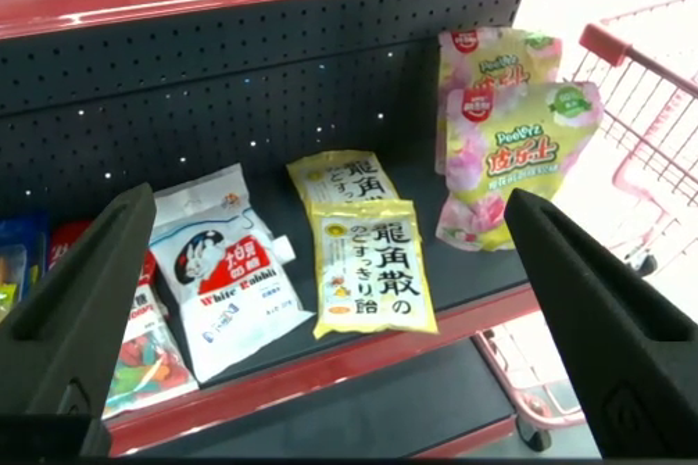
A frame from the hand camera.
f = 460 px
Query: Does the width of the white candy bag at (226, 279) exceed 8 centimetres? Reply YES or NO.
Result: YES
